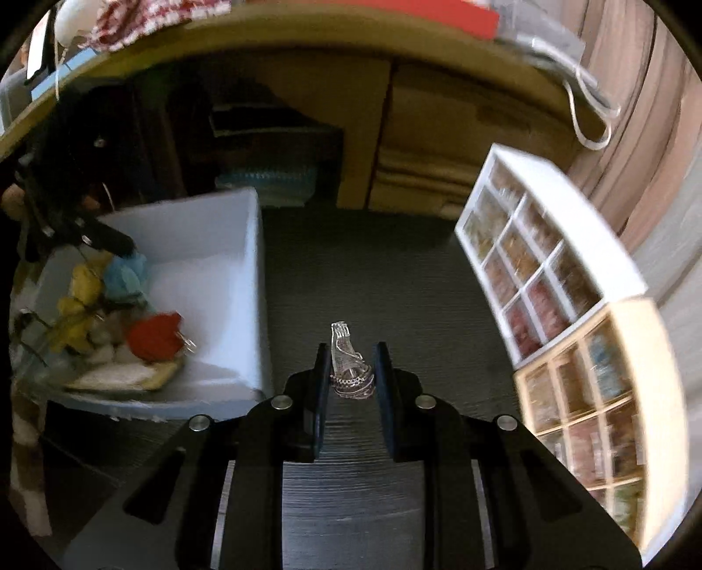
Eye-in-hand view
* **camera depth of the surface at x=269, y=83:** 261 millimeters
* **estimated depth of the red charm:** 151 millimeters
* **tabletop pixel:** x=373, y=272
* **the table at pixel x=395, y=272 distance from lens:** 251 millimeters
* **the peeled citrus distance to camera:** not in view
